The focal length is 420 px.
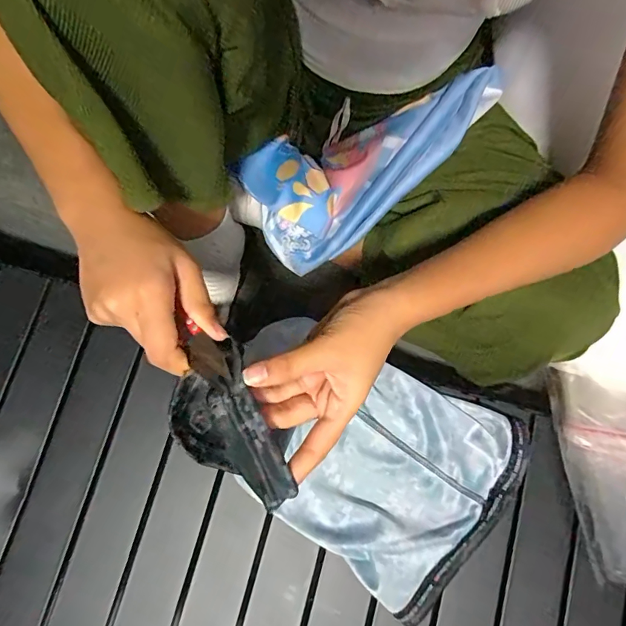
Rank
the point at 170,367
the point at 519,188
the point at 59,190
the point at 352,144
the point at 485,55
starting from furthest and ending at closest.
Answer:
the point at 485,55 > the point at 352,144 > the point at 519,188 > the point at 59,190 > the point at 170,367

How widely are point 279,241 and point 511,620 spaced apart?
44.9cm

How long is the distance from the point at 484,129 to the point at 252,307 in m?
0.343

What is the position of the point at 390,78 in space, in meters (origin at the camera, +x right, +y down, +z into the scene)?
(0.073, -0.222, 0.398)

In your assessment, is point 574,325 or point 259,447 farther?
point 574,325

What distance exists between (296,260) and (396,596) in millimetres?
354

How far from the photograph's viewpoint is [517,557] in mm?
407

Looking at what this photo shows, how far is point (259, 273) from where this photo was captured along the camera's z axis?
1.860ft

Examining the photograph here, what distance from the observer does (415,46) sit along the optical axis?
0.376 meters

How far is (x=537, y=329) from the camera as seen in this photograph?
369 mm

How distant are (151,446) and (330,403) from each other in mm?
246

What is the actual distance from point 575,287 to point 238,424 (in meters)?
0.300

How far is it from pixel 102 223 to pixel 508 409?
0.411 m

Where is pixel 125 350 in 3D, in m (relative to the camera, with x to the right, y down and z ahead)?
(-0.196, 0.039, 0.438)

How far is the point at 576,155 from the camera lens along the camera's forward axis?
404mm

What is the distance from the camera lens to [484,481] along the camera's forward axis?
0.414 meters

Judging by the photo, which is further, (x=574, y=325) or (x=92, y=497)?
(x=92, y=497)

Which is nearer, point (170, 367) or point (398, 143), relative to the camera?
point (170, 367)

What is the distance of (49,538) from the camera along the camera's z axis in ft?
1.342

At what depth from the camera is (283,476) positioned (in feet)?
0.862

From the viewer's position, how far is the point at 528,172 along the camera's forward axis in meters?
0.408

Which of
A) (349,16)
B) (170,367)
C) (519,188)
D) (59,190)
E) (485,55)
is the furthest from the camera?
(485,55)

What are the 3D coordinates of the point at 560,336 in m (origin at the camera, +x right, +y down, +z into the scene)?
(0.216, 0.020, 0.366)
